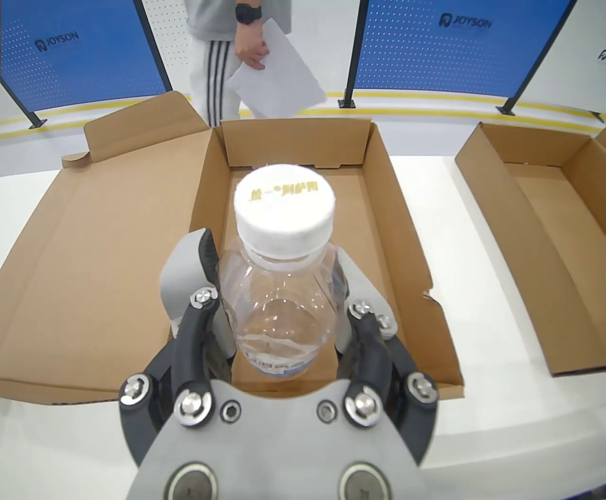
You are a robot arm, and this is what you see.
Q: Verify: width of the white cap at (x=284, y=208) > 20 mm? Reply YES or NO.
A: YES
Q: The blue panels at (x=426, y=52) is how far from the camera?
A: 1611 mm
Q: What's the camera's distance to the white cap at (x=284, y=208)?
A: 81 mm
